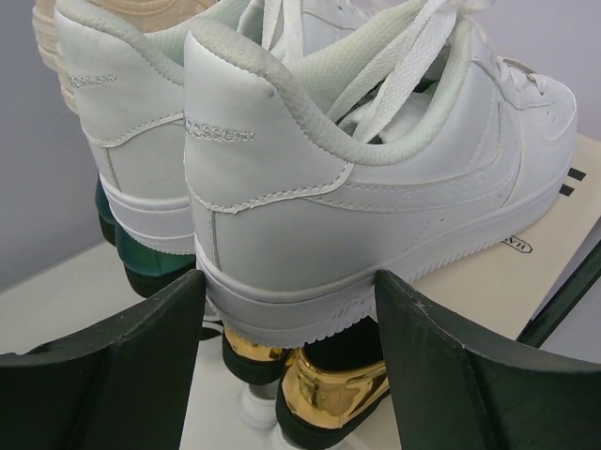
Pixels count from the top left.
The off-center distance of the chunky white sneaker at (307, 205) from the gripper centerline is 0.6 cm right.
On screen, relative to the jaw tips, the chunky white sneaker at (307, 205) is higher.
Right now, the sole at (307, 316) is 1.8 cm from the gripper tips.
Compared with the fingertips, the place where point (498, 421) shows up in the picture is lower.
